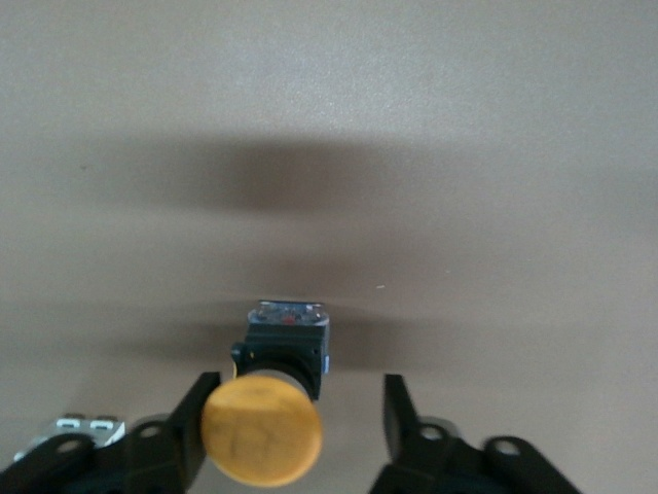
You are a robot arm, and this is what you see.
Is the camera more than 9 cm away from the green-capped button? The camera can't see the green-capped button from here.
